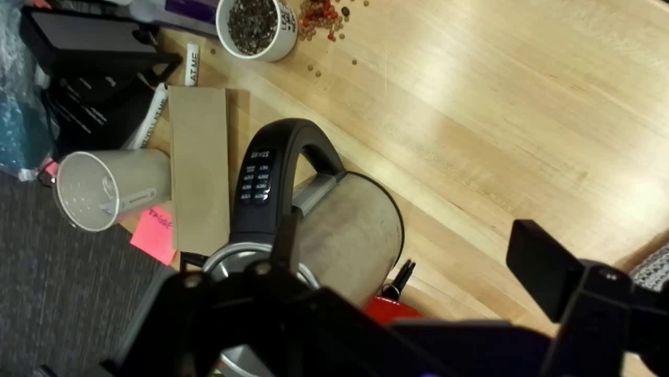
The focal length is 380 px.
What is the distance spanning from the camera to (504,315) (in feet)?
1.491

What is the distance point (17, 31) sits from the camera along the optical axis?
406 millimetres

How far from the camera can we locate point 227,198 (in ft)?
1.684

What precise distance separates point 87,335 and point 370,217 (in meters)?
2.349

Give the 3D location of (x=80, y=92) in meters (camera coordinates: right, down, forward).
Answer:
(-0.365, -0.138, 0.550)

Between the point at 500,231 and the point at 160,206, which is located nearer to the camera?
the point at 500,231

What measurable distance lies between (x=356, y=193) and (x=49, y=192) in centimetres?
215.1

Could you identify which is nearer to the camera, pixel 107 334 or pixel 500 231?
pixel 500 231

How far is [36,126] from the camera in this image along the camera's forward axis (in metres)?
0.432

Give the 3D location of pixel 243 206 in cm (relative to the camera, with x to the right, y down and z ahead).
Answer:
(-7.0, 1.3, 29.1)

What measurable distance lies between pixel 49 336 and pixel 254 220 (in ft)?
8.702

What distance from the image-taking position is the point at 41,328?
7.338 ft

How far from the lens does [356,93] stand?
17.94 inches

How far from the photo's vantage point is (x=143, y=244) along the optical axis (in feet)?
1.944

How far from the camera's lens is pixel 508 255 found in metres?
0.161

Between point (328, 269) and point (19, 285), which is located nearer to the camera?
point (328, 269)

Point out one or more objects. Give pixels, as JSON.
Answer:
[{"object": "bottle", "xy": [193, 10]}]

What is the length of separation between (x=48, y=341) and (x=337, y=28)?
2686 mm
